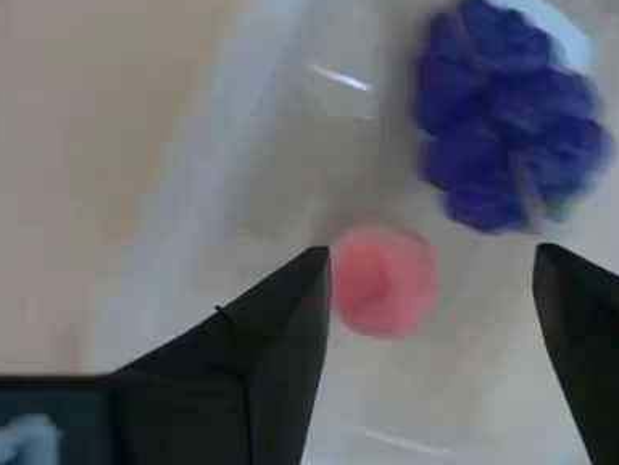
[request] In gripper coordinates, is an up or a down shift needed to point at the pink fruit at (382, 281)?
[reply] down
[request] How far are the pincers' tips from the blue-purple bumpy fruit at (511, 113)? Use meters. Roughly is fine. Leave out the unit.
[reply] 0.04
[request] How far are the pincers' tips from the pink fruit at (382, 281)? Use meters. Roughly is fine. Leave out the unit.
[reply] 0.05
